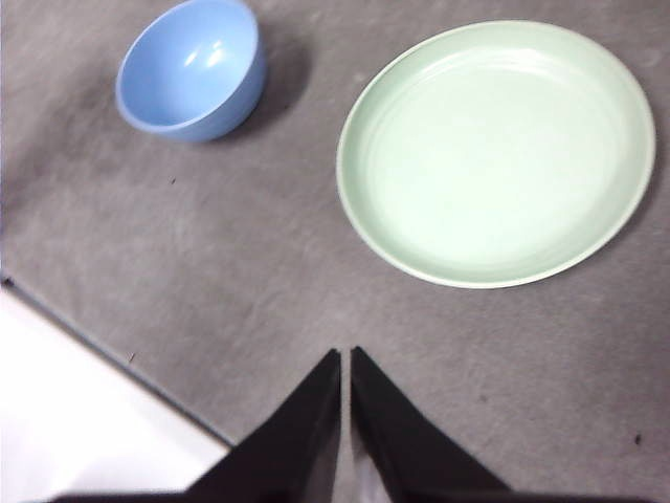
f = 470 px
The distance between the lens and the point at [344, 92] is 398 millimetres.
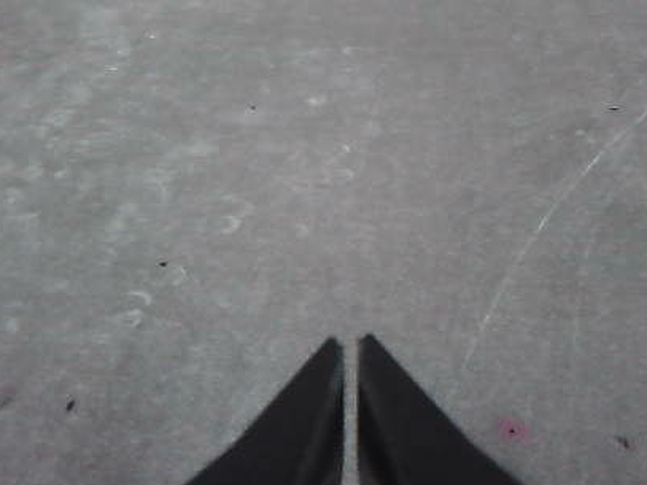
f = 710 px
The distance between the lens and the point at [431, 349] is 286 millimetres.
